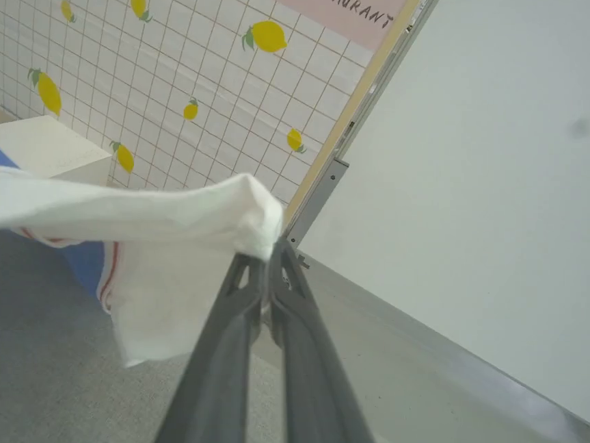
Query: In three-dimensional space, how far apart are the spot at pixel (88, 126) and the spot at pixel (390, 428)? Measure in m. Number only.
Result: 1.041
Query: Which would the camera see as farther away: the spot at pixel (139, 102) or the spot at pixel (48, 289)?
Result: spot at pixel (139, 102)
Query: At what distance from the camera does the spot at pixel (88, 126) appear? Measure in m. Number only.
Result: 0.803
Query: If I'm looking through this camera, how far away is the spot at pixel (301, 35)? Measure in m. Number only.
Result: 0.608
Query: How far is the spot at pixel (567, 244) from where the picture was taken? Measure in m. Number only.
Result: 0.836
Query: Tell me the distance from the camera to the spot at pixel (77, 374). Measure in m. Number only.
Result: 0.222
